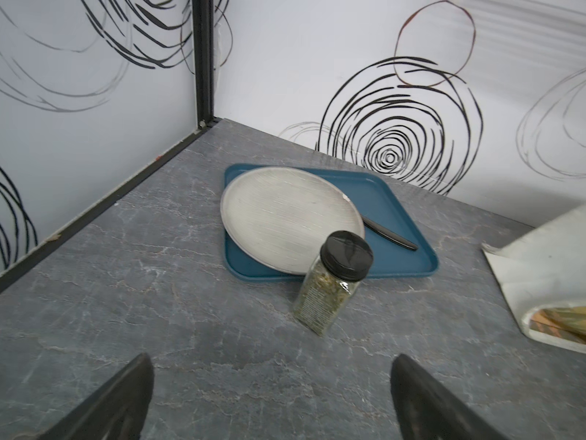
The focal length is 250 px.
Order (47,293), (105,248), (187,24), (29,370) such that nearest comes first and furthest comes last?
(29,370)
(47,293)
(105,248)
(187,24)

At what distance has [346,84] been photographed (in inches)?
19.93

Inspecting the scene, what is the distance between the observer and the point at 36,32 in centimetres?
23.4

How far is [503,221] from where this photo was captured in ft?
1.698

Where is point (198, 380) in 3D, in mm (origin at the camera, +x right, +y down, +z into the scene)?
(-83, 132, 208)

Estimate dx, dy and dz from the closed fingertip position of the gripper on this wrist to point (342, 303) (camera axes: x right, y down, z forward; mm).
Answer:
(51, 17, 124)

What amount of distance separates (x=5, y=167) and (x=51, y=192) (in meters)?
0.056

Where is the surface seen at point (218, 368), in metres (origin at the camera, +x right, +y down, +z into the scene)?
(-0.069, 0.127, 0.218)

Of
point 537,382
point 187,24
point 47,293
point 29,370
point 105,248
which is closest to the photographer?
point 29,370

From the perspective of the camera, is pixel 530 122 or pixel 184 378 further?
pixel 530 122

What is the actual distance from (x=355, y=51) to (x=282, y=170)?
0.262 meters

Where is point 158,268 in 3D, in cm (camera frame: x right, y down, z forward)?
(-15.4, 5.2, 26.9)

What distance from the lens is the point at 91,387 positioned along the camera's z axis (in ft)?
0.608

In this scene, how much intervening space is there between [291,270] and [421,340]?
164 millimetres

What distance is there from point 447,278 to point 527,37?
14.64 inches

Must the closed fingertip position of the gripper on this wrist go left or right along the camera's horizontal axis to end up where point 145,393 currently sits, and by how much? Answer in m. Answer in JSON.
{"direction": "left", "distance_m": 0.046}

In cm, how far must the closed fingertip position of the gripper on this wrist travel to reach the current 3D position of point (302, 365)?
16.7

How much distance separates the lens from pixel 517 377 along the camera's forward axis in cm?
28.8

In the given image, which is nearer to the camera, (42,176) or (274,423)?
(274,423)

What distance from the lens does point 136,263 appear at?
26.5 centimetres

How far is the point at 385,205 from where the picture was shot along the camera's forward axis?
451mm

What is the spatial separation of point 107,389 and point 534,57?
63.1 centimetres

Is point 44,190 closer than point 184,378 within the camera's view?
No

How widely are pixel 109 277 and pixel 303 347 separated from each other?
216mm

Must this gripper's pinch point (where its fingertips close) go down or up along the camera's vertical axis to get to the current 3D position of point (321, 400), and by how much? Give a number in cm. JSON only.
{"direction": "down", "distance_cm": 10.1}

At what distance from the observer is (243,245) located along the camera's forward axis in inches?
11.35

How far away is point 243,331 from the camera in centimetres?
24.6
